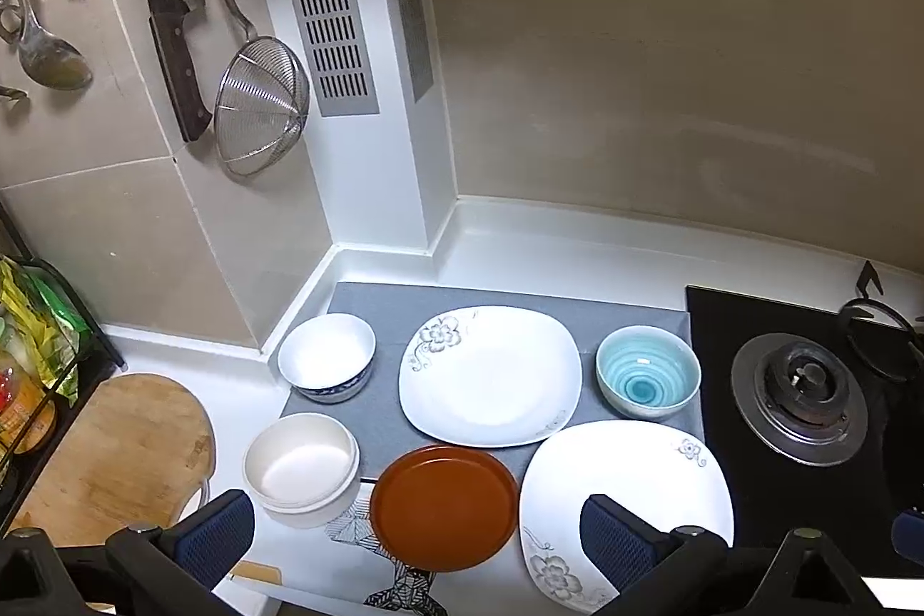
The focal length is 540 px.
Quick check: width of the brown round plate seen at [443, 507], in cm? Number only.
14.8
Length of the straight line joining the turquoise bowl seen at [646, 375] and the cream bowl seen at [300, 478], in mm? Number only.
413
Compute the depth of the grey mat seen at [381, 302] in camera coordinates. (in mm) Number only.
733
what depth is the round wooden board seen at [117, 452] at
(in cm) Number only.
61.8
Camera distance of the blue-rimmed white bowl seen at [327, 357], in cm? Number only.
64.0
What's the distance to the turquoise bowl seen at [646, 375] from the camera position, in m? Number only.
0.596
